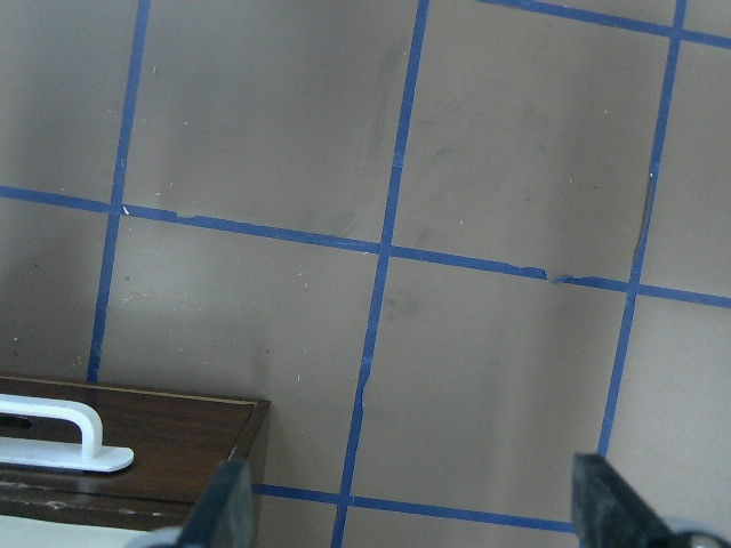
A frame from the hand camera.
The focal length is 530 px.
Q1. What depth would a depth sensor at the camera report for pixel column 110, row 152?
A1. 47.1 cm

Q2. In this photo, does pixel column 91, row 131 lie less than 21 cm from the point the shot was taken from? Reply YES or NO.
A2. NO

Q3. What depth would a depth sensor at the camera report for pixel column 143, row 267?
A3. 48.0 cm

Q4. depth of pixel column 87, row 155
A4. 47.1 cm

